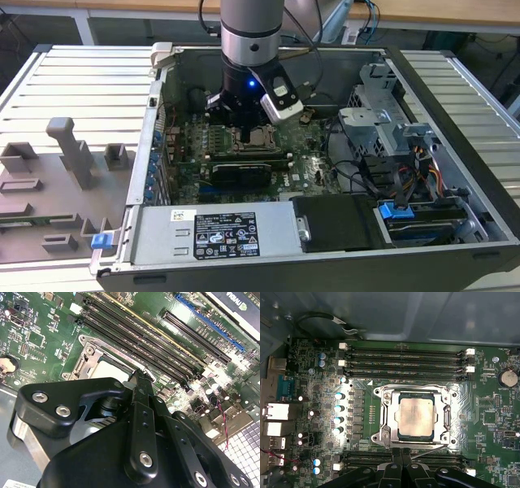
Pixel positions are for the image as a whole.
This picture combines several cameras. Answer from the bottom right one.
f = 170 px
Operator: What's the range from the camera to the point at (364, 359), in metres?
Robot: 0.203 m.
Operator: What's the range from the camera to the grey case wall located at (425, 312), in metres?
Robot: 0.144 m.
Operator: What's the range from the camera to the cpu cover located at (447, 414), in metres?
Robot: 0.197 m.
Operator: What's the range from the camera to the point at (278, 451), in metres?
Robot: 0.184 m.
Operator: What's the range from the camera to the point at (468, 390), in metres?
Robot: 0.206 m.
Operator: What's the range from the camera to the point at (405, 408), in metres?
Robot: 0.196 m.
